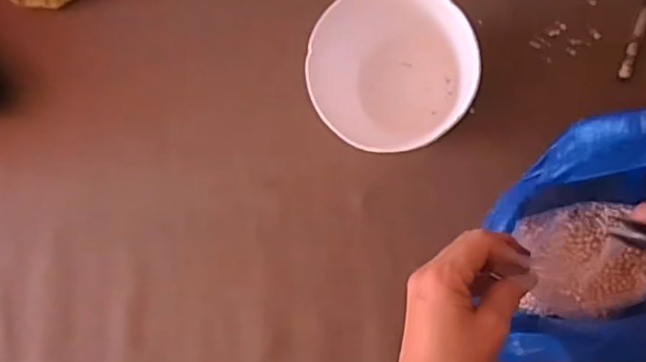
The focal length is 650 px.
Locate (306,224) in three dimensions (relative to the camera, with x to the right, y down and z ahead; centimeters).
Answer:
(-1.3, 3.8, 56.1)

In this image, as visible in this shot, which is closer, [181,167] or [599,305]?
[599,305]

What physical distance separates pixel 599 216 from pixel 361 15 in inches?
9.04

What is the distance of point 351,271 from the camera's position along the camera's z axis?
21.63 inches

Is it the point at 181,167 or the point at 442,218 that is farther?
the point at 181,167

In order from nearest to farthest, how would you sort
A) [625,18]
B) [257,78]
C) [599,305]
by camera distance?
[599,305] → [625,18] → [257,78]

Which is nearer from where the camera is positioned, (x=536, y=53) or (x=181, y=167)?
(x=536, y=53)

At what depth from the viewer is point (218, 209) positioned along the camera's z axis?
58.3 cm

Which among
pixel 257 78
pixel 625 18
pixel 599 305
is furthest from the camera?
pixel 257 78

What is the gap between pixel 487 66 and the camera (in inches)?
20.94

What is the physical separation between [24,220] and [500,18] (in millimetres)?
465

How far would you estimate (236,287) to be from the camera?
57.5cm

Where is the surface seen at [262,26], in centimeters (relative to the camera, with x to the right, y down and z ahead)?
(-5.2, -13.7, 58.7)

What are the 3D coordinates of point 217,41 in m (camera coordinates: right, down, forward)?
(-0.091, -0.123, 0.596)

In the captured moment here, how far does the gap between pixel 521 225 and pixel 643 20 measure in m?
0.199

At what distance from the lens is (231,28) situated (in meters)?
0.594

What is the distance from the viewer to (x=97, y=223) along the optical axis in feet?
2.003

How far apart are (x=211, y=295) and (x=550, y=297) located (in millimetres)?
292

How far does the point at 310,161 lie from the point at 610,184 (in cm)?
25.0

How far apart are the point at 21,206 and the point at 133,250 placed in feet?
0.378

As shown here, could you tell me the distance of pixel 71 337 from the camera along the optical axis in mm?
611

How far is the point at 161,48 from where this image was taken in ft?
2.004

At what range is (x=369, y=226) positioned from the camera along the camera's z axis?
0.548 metres
